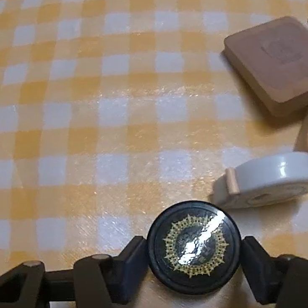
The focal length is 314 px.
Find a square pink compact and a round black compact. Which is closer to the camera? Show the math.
Square pink compact: pixel (285, 62), depth ~ 19.1 cm
Round black compact: pixel (194, 245), depth ~ 14.4 cm
Depths: 14.4 < 19.1
Closer: round black compact
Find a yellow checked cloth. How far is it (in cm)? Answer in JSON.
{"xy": [68, 74], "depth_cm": 20.0}
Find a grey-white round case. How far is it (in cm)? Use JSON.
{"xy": [272, 177], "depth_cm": 14.4}
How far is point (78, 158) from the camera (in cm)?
18.4
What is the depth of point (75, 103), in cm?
19.5
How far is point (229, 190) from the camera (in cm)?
15.2
